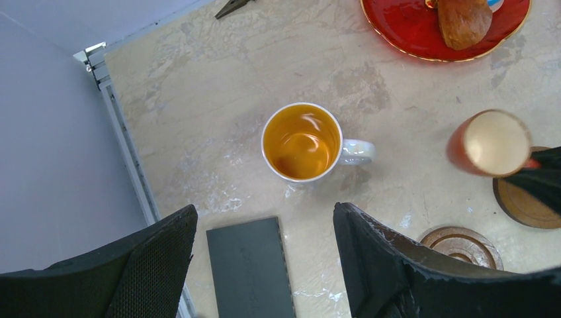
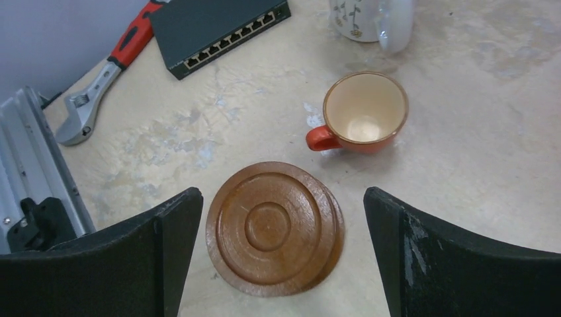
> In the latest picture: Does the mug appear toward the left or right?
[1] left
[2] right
[2]
